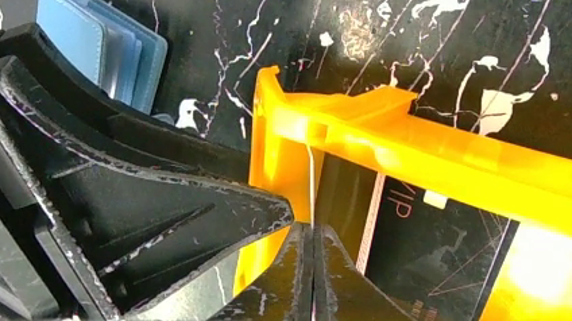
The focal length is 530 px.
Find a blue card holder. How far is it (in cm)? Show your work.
Location: (109, 49)
Edge pixels: (38, 6), (159, 80)
Span in the image = √((159 - 38)² + (80 - 6)²) = 142 px
Physical span ≈ 7.7 cm
Distance from the camera = focal length × physical span / span in the image = 530 × 7.7 / 142 = 28.7 cm
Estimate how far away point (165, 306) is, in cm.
33.6
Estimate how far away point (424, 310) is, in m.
0.25
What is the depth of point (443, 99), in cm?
22.3
